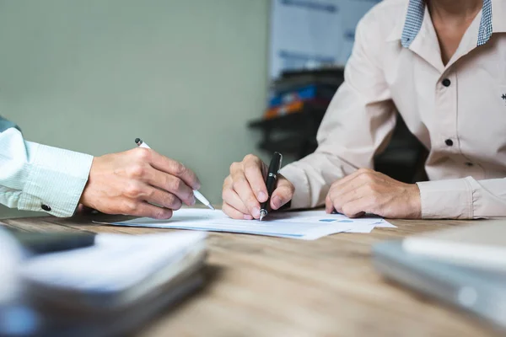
- approx. length of the silver pen located at (195, 191): 0.15m
- the silver pen located at (195, 191) depth: 0.86m
- the black pen located at (271, 182) camera distance: 0.88m
